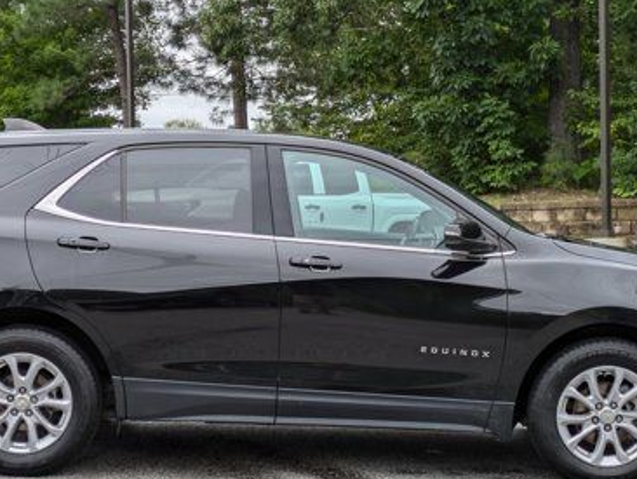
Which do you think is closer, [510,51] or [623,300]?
[623,300]

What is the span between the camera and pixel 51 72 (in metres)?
46.9

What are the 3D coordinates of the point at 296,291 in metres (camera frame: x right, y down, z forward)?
(-0.10, 0.25, 6.63)

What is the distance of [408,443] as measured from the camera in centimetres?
772

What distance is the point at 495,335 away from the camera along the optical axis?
21.7 feet

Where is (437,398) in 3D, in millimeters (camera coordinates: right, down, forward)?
(577, 766, 6622)

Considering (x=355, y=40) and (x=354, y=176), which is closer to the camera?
(x=354, y=176)

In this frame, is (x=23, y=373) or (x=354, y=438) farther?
(x=354, y=438)

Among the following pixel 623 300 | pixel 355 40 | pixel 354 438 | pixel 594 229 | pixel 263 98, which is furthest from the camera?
pixel 263 98

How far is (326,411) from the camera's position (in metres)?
6.63

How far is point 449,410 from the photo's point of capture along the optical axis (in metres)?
6.62

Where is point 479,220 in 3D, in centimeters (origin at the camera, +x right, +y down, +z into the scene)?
(79, -9, 677)

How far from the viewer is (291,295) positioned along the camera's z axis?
6625 millimetres

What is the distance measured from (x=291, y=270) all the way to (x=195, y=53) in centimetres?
4041

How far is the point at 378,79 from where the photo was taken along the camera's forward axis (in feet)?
97.3

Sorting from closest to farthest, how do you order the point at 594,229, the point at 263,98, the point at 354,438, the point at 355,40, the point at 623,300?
the point at 623,300 < the point at 354,438 < the point at 594,229 < the point at 355,40 < the point at 263,98

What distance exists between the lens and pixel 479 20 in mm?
25340

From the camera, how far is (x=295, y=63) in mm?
39406

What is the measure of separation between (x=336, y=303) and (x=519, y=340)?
898 millimetres

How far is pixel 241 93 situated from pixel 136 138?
37.6 m

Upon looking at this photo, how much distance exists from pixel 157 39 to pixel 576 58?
71.0 feet

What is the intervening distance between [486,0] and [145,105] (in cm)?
2324

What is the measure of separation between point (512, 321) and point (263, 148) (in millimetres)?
1504
